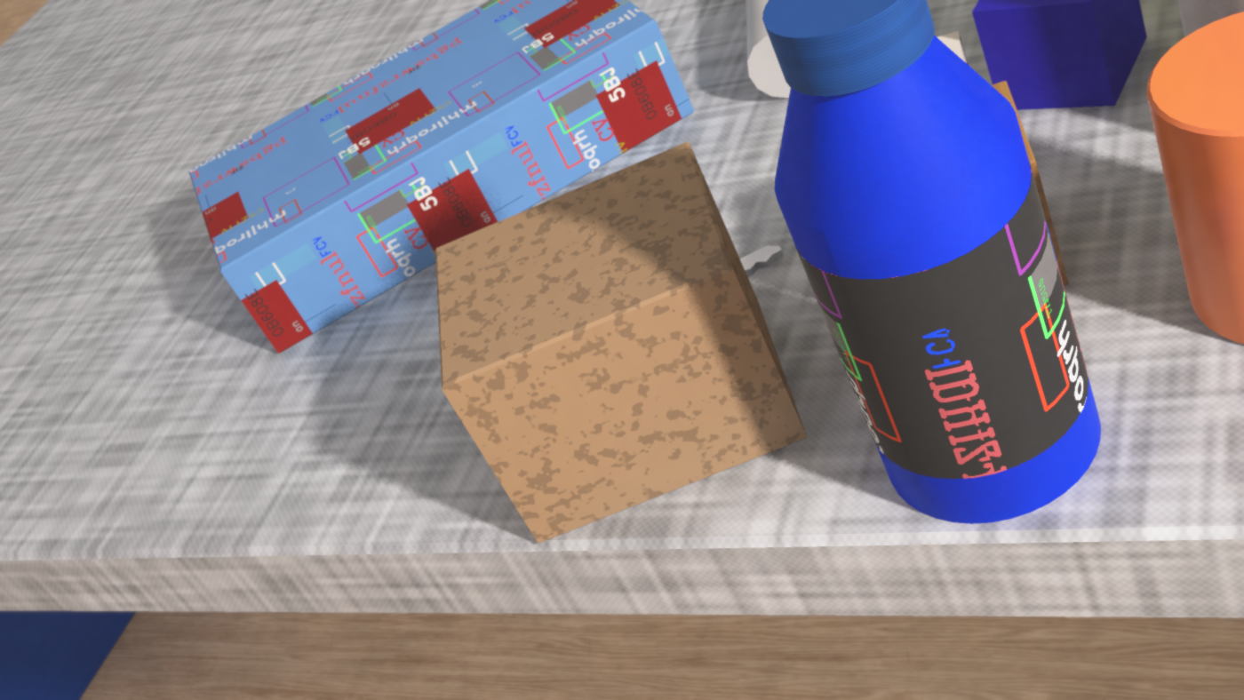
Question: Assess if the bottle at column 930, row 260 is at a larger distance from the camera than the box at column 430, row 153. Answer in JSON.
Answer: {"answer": false}

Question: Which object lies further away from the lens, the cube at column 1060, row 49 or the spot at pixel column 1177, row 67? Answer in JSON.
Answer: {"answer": "cube at column 1060, row 49"}

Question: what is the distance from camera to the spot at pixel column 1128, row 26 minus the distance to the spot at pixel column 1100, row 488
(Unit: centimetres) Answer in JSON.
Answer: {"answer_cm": 10.8}

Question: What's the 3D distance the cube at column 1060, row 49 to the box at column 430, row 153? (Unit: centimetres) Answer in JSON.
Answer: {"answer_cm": 20.2}

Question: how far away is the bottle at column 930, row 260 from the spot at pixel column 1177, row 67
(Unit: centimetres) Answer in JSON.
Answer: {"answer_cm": 8.6}

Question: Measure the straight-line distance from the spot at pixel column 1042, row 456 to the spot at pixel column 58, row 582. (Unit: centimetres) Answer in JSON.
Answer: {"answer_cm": 32.1}

